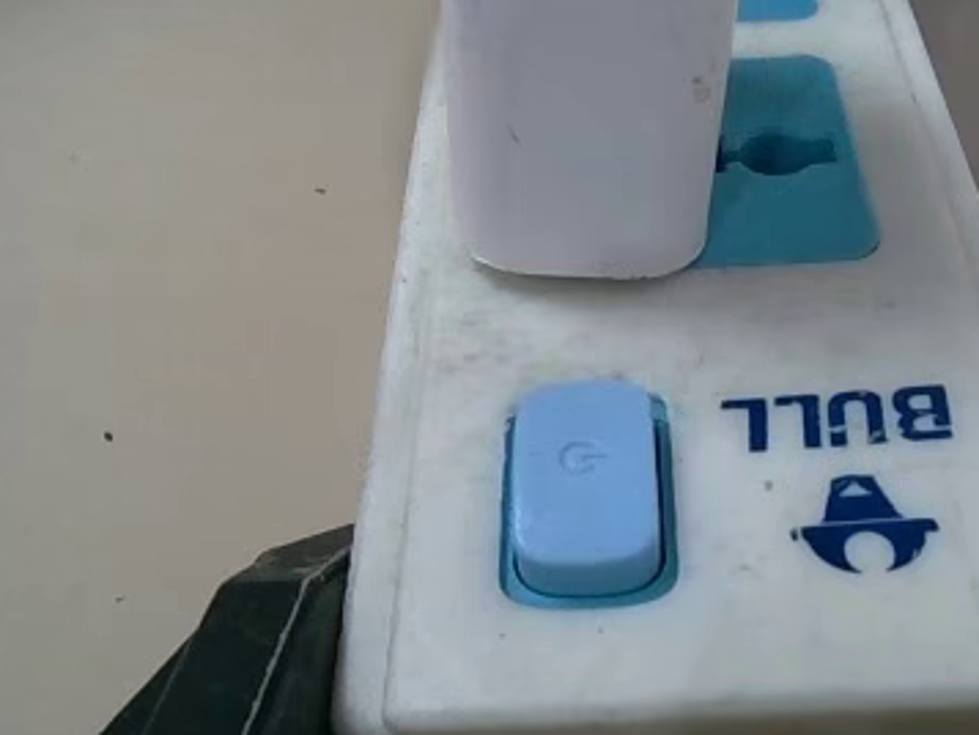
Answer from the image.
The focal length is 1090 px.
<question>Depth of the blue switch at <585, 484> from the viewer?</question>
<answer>7.9 centimeters</answer>
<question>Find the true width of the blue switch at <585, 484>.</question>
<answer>1.1 centimeters</answer>
